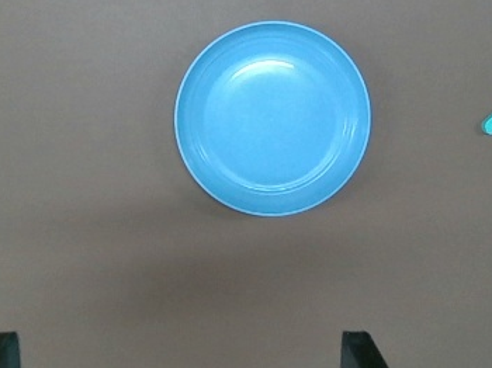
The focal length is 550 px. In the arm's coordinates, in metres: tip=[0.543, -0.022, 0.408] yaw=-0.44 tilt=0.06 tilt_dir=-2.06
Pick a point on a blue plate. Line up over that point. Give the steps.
Blue plate: pixel (273, 110)
Going straight down, the gripper lands at: (207, 142)
Offset right in the image ≈ 0.068 m
Offset up in the image ≈ 0.031 m
Image right, in the arm's axes = (cos(yaw), sin(yaw)) = (cos(-0.44), sin(-0.44)) = (0.905, -0.426)
Image up, in the arm's axes = (-sin(yaw), cos(yaw)) = (0.426, 0.905)
Move = offset right · image right + offset up · image up = 0.068 · (0.905, -0.426) + 0.031 · (0.426, 0.905) = (0.075, -0.001) m
New position = tip + move = (0.543, -0.022) + (0.075, -0.001) = (0.618, -0.023) m
Distance to move = √(0.075² + (-0.001)²) = 0.075 m
Lined up already (within 0.02 m)? 0.075 ≥ 0.02, so no
